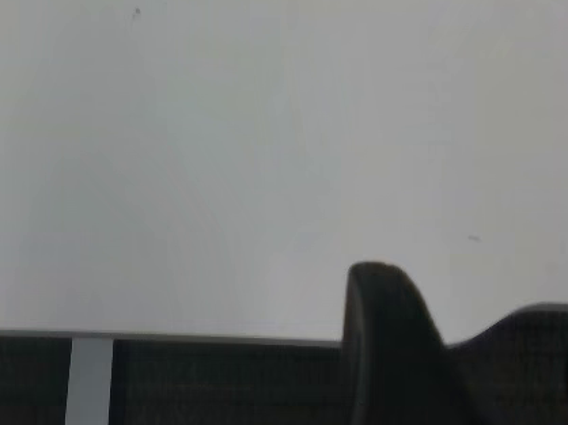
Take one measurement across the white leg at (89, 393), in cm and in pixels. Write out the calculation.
Physical size ≈ 6.5 cm
Edge pixels: (68, 392), (109, 395)
Size in the image = sqrt((109 - 68)^2 + (395 - 392)^2) = 41 px
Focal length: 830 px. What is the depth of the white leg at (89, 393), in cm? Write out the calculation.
Distance from the camera = focal length * physical size / size in the image = 830 * 6.5 / 41 = 131.6 cm
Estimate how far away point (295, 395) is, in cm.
133.8
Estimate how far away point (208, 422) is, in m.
1.33
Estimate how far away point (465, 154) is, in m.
0.53
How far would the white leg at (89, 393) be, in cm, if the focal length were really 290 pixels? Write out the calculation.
Distance from the camera = focal length * physical size / size in the image = 290 * 6.5 / 41 = 46.0 cm
